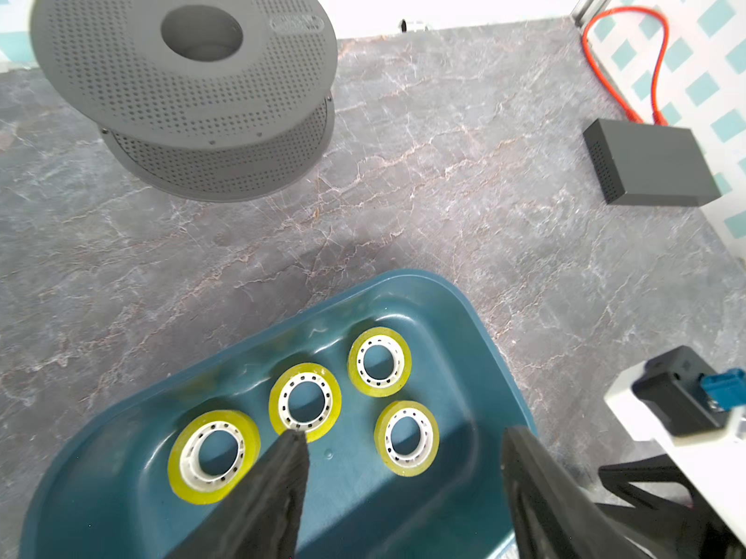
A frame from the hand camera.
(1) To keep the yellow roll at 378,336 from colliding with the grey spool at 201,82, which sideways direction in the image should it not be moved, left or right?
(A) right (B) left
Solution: B
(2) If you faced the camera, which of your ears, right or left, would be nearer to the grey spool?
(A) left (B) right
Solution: B
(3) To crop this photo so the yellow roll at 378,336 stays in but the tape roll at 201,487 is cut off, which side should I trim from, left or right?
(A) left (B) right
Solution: A
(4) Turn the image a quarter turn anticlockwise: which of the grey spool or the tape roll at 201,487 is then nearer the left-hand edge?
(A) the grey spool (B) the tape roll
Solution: A
